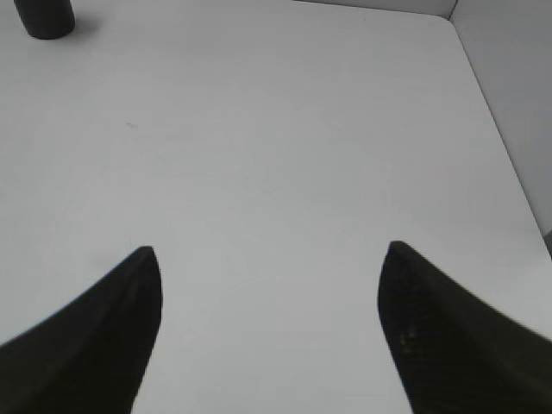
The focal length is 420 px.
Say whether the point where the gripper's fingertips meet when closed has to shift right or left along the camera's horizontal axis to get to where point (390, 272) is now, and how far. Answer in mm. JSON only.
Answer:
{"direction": "right", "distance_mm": 31}

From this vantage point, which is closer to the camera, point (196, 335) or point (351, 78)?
point (196, 335)

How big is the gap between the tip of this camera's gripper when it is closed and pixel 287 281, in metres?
0.224

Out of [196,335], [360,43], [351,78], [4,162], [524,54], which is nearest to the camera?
[196,335]

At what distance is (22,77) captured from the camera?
0.458 metres

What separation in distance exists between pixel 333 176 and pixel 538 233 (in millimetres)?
192

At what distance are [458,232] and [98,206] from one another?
318 millimetres

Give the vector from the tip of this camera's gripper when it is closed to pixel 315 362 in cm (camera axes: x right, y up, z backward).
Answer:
(2.8, -9.7, -18.3)

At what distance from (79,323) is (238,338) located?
0.805 ft

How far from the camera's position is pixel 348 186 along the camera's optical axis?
403mm

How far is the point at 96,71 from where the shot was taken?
474 mm

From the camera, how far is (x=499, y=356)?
2.72 inches

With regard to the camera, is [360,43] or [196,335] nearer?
[196,335]

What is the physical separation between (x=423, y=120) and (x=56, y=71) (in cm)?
40.7

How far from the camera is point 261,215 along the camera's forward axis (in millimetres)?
376

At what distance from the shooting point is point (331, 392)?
0.961ft

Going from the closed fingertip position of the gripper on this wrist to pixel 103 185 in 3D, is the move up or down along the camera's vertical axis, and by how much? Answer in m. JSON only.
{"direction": "up", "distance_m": 0.031}

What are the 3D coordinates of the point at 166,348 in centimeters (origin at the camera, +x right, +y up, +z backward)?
(-7.9, -11.2, -30.2)

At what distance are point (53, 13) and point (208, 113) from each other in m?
0.219

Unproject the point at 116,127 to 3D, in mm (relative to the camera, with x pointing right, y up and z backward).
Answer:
(-162, 64, -425)

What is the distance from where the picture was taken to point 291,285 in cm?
33.8

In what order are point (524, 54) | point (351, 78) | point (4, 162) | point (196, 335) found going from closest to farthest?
point (196, 335)
point (4, 162)
point (524, 54)
point (351, 78)

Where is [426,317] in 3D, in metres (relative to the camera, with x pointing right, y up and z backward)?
(0.033, -0.028, -0.093)

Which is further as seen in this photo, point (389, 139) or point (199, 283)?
point (389, 139)

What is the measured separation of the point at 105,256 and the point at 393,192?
261 mm

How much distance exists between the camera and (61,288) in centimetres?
32.2

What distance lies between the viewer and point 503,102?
1.523 feet
